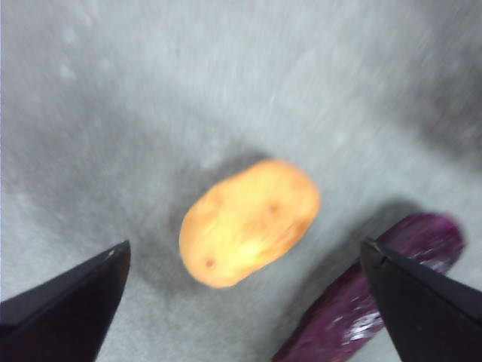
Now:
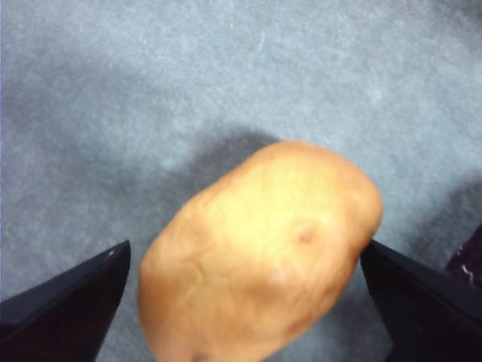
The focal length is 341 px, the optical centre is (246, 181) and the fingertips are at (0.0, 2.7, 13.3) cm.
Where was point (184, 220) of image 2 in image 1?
[211, 194]
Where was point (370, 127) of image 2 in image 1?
[333, 159]
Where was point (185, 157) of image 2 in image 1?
[216, 161]
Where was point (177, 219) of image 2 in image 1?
[207, 194]
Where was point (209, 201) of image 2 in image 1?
[225, 186]
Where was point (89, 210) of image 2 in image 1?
[156, 185]
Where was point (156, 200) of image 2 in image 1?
[195, 185]
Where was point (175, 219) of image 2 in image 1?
[206, 193]
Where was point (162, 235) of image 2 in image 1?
[198, 201]
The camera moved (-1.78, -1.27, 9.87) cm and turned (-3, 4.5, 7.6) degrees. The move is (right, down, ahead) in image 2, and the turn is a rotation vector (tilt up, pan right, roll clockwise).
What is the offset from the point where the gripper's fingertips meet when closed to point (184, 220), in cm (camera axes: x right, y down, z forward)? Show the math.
In image 1: (211, 194)
Lens distortion: small
Without the rotation = (211, 194) rotated by (3, -4.5, -7.6) degrees = (185, 183)
Shift in y = 183 − 220 = -37 px
Pixels from centre = 183 − 181 = 2 px
Depth = (focal length × move down − pixels from centre × move ahead) ÷ shift = (341 × (-1.27) − 2 × 9.87) ÷ (-37) = (-433.07 − 19.74) ÷ (-37) = -452.81 ÷ (-37) = 12.2 cm
Right of the camera = (x − centre x) × depth ÷ focal length = (184 − 246) × 12.2 ÷ 341 = -2.2 cm
Down from the camera = (y − centre y) × depth ÷ focal length = (220 − 181) × 12.2 ÷ 341 = 1.4 cm
Offset = (right, down, depth) − fingertips = (-2.2, 1.4, 12.2) − (0.0, 2.7, 13.3) = (-2.2, -1.3, -1.1) cm
If I closed now, would that point be between the fingertips? maybe
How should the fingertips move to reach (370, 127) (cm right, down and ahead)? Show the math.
In image 1: (333, 159)
Lens distortion: small
Without the rotation = (333, 159) rotated by (3, -4.5, -7.6) degrees = (301, 132)
Shift in x = 301 − 370 = -69 px
Pixels from centre = 301 − 246 = 55 px
Depth = (focal length × move right − pixels from centre × move ahead) ÷ shift = (341 × (-1.78) − 55 × 9.87) ÷ (-69) = (-606.98 − 542.85) ÷ (-69) = -1149.83 ÷ (-69) = 16.7 cm
Right of the camera = (x − centre x) × depth ÷ focal length = (370 − 246) × 16.7 ÷ 341 = 6.1 cm
Down from the camera = (y − centre y) × depth ÷ focal length = (127 − 181) × 16.7 ÷ 341 = -2.6 cm
Offset = (right, down, depth) − fingertips = (6.1, -2.6, 16.7) − (0.0, 2.7, 13.3) = (6.1, -5.3, 3.4) cm
If I closed now, would that point be between the fingertips? no
